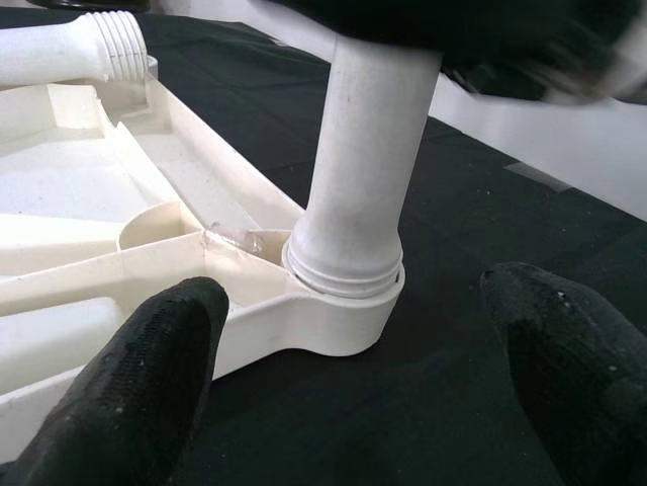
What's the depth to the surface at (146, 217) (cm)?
Approximately 18.7cm
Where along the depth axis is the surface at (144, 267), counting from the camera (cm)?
Approximately 16.4cm
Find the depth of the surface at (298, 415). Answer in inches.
Approximately 6.4in
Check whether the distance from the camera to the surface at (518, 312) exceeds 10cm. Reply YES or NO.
NO
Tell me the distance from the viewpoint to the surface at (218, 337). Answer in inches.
Approximately 3.5in
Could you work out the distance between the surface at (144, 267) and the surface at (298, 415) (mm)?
Approximately 85mm
